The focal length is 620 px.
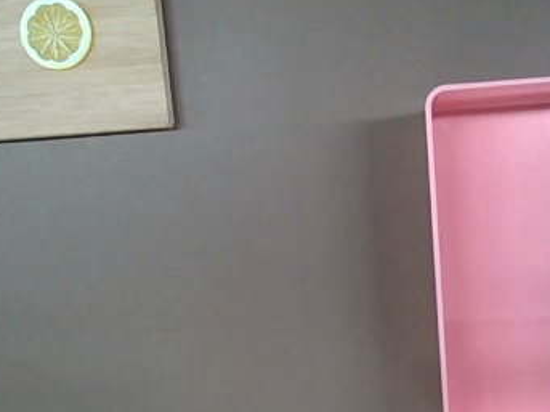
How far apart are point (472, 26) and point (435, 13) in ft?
0.11

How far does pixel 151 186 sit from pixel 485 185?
29.5cm

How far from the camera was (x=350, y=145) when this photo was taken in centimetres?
54.8

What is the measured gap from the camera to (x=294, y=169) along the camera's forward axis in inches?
21.93

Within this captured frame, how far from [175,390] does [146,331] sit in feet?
0.21

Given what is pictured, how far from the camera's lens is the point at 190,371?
0.59 metres

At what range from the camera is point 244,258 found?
22.45 inches

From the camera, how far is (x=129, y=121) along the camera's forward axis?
0.57m

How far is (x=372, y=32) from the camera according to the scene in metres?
0.54

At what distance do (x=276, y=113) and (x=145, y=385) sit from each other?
0.927 feet

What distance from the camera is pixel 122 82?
22.21 inches

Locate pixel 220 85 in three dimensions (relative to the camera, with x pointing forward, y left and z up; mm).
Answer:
(561, 45, 102)

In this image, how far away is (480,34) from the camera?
0.52 meters

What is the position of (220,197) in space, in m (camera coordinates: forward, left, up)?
(0.569, 0.047, 0.006)

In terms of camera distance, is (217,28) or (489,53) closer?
(489,53)

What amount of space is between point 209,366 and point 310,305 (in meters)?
0.11

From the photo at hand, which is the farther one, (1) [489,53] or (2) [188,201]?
(2) [188,201]

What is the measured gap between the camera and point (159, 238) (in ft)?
1.91

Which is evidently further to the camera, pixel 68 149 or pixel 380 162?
pixel 68 149

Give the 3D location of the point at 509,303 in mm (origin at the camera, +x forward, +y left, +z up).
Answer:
(534, -211, -88)

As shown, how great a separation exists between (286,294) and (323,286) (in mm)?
35
